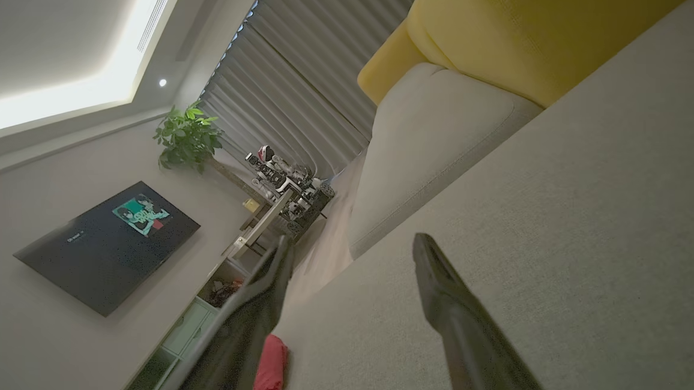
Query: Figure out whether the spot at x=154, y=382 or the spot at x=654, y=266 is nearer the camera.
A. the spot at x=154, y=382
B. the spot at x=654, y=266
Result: B
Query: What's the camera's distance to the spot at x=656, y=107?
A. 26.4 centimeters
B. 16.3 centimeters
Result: A
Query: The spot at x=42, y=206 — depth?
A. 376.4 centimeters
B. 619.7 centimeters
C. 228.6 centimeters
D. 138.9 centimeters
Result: C
